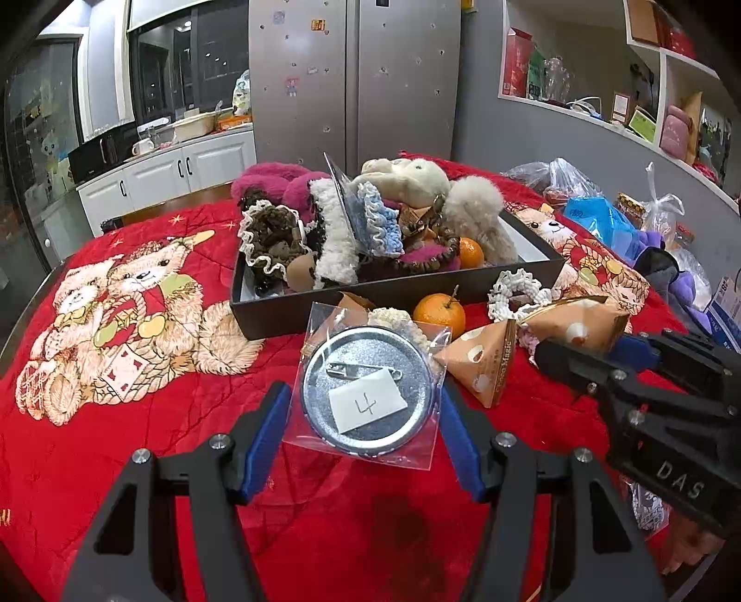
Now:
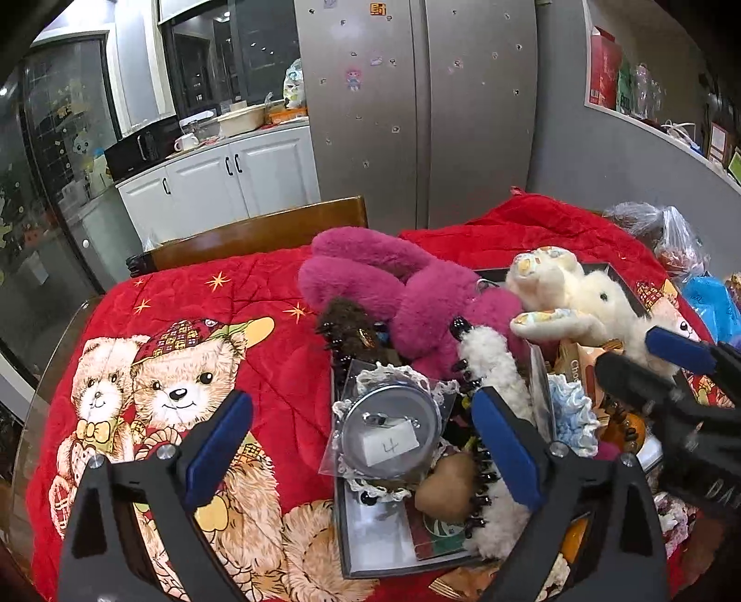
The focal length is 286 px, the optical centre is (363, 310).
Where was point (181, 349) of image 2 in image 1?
[147, 254]
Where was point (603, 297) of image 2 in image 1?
[418, 167]
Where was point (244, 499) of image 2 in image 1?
[178, 313]
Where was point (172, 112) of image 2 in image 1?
[132, 118]
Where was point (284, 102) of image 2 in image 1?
[233, 110]
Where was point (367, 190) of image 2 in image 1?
hidden
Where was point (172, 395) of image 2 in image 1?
[138, 277]
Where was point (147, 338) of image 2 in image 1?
[121, 255]
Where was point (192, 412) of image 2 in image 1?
[152, 280]
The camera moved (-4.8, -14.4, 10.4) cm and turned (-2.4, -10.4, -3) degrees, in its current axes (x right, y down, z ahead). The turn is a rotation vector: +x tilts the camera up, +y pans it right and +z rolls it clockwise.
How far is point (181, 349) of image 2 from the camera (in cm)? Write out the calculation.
Same point in image 1: (147, 254)
Lens distortion: too large to triangulate
Depth by eye ≈ 24.4 cm
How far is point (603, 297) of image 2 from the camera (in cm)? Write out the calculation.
Same point in image 1: (418, 167)
Lens distortion: too large to triangulate
Depth by eye ≈ 13.7 cm
